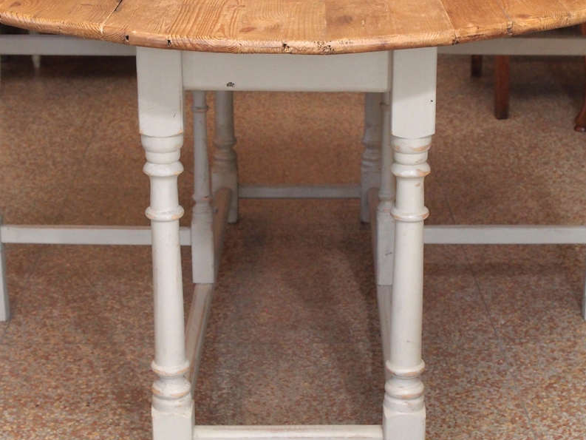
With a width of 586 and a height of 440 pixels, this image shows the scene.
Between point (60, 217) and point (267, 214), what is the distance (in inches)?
19.8

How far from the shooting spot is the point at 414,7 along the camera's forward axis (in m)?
1.43

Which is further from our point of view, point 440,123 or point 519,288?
point 440,123

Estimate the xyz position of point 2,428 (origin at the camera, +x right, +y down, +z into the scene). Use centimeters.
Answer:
(-48, 34, 189)

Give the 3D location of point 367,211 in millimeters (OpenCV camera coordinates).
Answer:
(177, -21, 2706)

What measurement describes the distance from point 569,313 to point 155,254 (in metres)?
1.02

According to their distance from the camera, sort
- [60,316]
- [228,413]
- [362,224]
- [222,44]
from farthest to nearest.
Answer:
1. [362,224]
2. [60,316]
3. [228,413]
4. [222,44]

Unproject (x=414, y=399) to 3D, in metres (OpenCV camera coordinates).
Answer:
(0.18, 0.27, 1.70)

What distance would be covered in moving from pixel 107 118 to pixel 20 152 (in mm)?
376

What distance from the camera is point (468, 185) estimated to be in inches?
116

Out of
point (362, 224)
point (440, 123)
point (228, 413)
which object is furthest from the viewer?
point (440, 123)

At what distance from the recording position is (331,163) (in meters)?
3.12

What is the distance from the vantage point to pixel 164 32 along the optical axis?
132 cm

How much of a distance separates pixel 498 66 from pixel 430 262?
1.09 metres

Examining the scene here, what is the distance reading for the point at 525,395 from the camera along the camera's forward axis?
78.5 inches

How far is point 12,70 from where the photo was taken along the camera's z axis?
13.5 feet

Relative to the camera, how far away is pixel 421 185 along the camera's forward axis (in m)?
1.58

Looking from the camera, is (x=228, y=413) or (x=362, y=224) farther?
(x=362, y=224)

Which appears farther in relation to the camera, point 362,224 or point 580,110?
point 580,110

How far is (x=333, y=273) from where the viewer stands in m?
2.49

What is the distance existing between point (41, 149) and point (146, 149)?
1.78m

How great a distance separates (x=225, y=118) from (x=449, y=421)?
1.00m

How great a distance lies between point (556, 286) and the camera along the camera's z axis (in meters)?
2.41
